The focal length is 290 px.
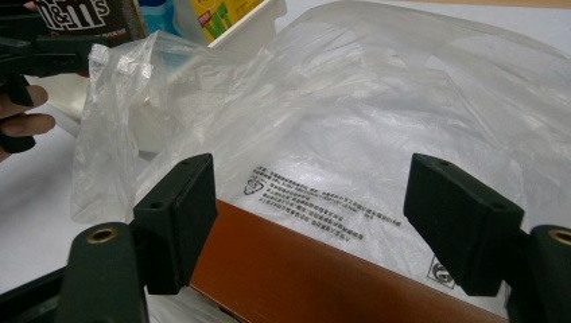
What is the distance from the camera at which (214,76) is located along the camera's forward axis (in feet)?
0.668

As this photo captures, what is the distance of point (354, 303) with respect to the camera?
12.4cm

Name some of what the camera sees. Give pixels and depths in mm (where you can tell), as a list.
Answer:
- brown box (303, 276): 136 mm
- clear plastic bag (377, 121)

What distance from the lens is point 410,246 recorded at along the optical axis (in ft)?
0.608

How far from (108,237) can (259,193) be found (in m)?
0.175

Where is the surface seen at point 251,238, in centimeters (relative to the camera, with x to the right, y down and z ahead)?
(-1.8, 4.1, 15.4)

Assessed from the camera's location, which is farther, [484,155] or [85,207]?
[484,155]

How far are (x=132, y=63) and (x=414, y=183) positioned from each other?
0.499 feet

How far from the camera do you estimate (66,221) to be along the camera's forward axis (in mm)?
266

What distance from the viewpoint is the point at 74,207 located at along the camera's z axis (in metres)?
0.169

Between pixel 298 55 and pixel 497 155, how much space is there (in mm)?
163

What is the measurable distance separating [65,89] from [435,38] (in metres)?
0.447

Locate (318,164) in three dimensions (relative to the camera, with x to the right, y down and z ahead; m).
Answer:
(0.028, 0.003, 0.241)

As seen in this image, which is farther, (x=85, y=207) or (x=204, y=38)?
(x=204, y=38)

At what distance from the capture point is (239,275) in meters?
0.143

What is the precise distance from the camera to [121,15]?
20.5cm

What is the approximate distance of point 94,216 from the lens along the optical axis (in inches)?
6.93

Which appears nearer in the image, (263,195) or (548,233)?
(548,233)
